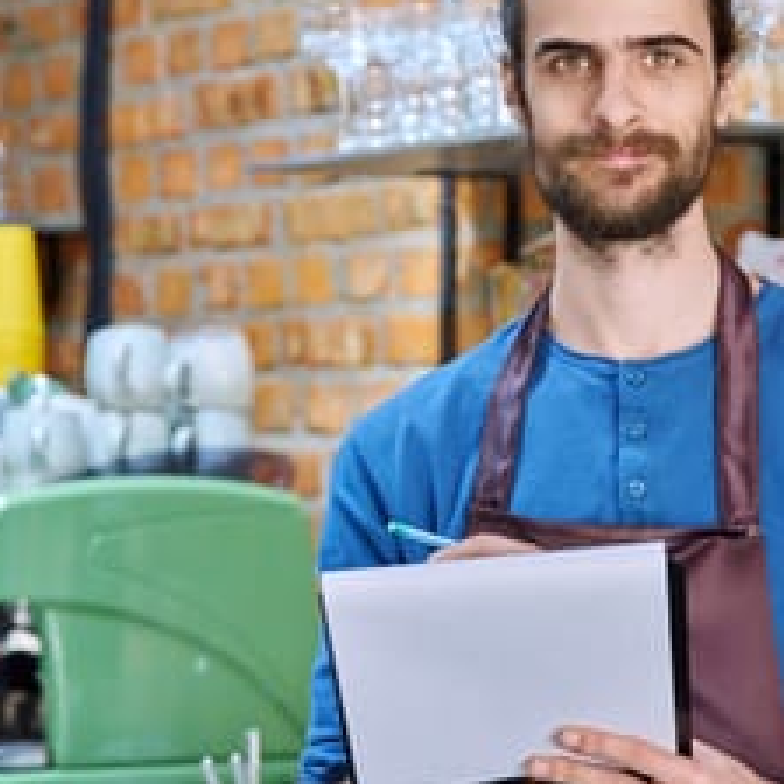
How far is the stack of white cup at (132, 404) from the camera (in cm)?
460.9
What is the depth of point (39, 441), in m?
4.527
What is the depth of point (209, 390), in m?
4.609
